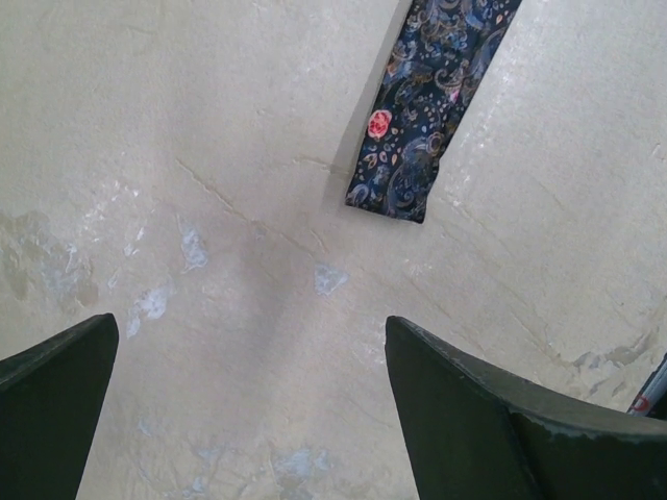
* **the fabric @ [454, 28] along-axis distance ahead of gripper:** 119 mm.
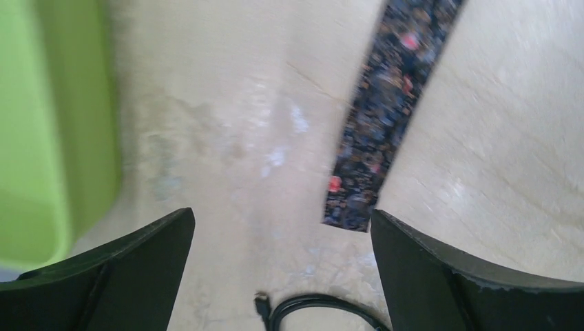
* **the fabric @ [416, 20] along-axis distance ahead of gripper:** 121 mm.
